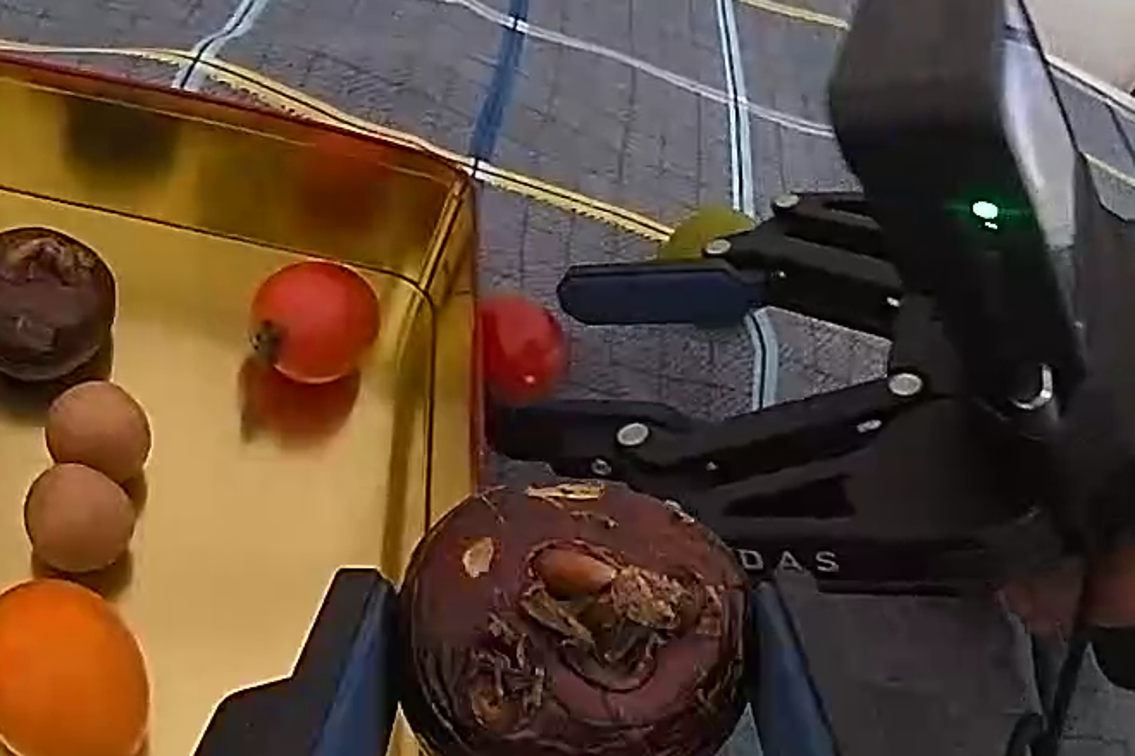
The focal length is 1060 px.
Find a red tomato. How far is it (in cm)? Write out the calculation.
Pixel: (310, 314)
Edge pixels: (250, 322), (378, 322)
Span in the image = 378 - 250 = 128 px
Actual span: about 3.3 cm
Distance from the camera = focal length * actual span / span in the image = 1060 * 3.3 / 128 = 27.3 cm
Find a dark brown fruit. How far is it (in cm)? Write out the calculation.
Pixel: (569, 617)
Edge pixels: (403, 649), (743, 649)
Span in the image = 743 - 403 = 340 px
Actual span: about 3.5 cm
Distance from the camera = focal length * actual span / span in the image = 1060 * 3.5 / 340 = 10.9 cm
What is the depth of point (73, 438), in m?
0.220
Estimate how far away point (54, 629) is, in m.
0.178
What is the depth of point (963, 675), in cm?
29.2
